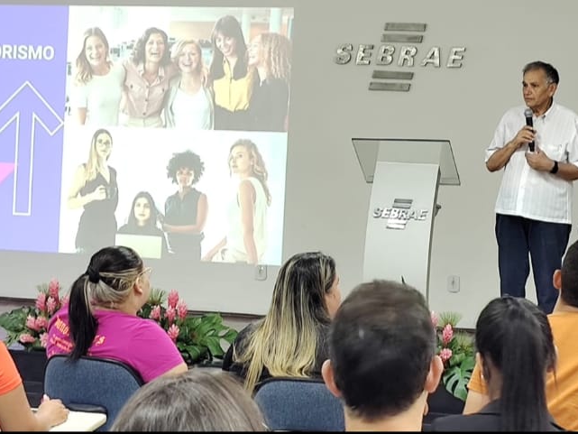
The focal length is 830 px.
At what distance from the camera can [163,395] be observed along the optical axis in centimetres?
111

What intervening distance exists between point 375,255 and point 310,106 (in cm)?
230

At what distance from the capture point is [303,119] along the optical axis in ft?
19.1

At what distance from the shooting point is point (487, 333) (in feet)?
5.04

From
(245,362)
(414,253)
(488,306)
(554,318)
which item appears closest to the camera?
(488,306)

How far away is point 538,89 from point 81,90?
350 centimetres

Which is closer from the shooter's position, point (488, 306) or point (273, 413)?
point (488, 306)

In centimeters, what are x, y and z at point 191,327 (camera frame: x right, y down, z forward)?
(-44, 50, 381)

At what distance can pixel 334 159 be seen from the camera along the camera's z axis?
5773 mm

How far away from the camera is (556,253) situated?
3.91m

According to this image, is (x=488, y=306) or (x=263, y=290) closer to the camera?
(x=488, y=306)

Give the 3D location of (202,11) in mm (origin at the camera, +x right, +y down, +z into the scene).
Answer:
(-613, -1459, 5923)

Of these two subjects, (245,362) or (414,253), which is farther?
(414,253)

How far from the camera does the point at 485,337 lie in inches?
60.6

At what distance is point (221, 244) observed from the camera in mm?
5967

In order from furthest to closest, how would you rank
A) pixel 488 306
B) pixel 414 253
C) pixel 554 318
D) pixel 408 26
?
1. pixel 408 26
2. pixel 414 253
3. pixel 554 318
4. pixel 488 306

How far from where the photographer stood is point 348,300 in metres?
1.44

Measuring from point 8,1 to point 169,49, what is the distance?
129cm

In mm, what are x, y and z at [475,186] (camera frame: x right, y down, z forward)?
(1269, -209, 5574)

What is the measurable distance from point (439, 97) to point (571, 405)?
392 centimetres

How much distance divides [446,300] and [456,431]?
4.50 meters

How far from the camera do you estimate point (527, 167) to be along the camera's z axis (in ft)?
13.0

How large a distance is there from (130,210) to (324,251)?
57.2 inches
